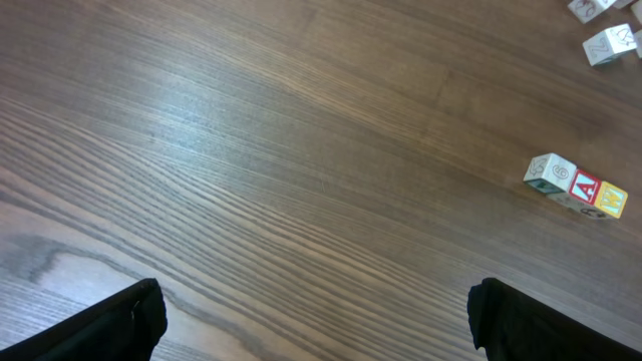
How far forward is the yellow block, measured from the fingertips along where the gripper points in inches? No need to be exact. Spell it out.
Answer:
Nine inches
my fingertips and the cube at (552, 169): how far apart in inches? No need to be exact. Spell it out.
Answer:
Thirteen inches
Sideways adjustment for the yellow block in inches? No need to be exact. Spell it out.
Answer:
Right: twelve inches
